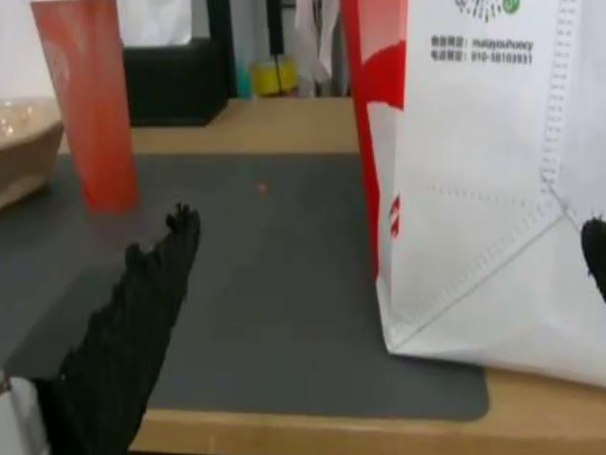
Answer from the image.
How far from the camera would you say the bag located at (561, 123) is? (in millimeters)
About 245 millimeters from the camera.
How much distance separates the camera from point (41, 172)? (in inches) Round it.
It's 23 inches away.
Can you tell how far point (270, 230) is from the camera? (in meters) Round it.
I'd estimate 0.49 meters.
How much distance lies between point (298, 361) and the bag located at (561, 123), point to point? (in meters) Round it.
My estimate is 0.21 meters.
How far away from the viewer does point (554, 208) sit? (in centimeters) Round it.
Maybe 26 centimeters.
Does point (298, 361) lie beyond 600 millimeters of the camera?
No.
